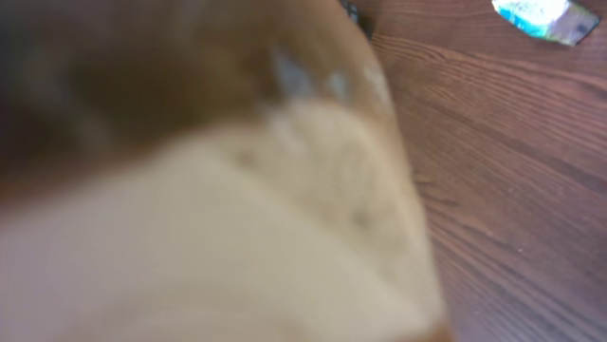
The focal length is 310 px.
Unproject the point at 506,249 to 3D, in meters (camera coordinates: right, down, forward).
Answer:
(0.203, 0.078, 0.301)

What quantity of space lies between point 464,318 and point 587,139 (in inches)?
8.22

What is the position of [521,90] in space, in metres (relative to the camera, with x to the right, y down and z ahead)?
(0.228, -0.082, 0.316)

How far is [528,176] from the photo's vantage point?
0.968 feet

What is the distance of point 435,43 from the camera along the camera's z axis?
0.434 meters

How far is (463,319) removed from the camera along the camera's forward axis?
1.077 ft

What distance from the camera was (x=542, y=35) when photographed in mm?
268

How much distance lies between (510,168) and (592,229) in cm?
8.4

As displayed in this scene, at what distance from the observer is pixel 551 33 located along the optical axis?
264 mm

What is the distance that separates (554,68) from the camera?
0.955 ft

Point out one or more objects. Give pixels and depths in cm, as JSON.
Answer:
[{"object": "packet", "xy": [536, 18], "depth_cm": 26.7}]

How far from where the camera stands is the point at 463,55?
389mm

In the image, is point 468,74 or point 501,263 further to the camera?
point 468,74

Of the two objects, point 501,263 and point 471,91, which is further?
point 471,91

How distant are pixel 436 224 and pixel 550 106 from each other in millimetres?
171

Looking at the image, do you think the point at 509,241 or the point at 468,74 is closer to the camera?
the point at 509,241

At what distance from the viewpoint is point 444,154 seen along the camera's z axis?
0.389m

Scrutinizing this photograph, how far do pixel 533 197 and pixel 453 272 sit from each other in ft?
0.387
